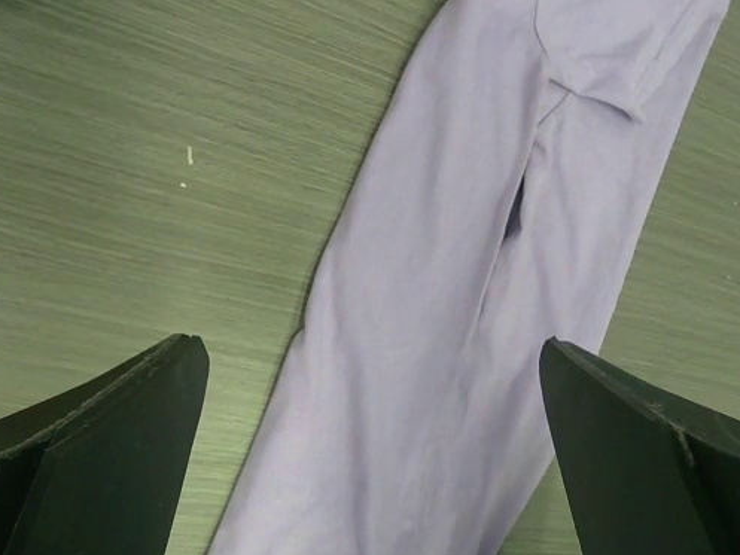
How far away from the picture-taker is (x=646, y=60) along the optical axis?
1.472ft

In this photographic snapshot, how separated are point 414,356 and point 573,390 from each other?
0.861 ft

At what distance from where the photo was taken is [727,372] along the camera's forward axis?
0.49 m

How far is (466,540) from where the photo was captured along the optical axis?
399mm

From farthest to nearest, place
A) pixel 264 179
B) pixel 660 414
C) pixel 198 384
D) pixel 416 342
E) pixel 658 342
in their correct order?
pixel 658 342 > pixel 416 342 > pixel 264 179 > pixel 198 384 > pixel 660 414

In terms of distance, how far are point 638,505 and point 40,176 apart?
1.070 ft

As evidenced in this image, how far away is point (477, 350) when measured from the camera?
399 millimetres

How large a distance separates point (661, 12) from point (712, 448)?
18.93 inches

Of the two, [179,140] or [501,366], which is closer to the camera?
[179,140]

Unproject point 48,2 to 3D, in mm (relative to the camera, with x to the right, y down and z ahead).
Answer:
(-174, -149, 317)

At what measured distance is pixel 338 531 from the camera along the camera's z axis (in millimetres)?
371

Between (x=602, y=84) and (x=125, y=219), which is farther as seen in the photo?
(x=602, y=84)

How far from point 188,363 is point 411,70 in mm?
304

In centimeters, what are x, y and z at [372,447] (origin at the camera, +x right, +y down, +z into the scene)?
(0.2, 10.9, 37.5)

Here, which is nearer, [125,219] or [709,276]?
[125,219]

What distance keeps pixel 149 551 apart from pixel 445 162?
32.4 cm

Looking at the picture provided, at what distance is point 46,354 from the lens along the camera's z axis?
317mm

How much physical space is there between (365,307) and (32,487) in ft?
0.98

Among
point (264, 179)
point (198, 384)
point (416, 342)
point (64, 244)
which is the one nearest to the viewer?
point (198, 384)

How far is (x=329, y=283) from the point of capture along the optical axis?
0.36 m

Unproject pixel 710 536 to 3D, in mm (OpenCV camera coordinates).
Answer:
(43, 33, 72)

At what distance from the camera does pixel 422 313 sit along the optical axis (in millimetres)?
385

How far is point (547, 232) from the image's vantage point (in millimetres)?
420
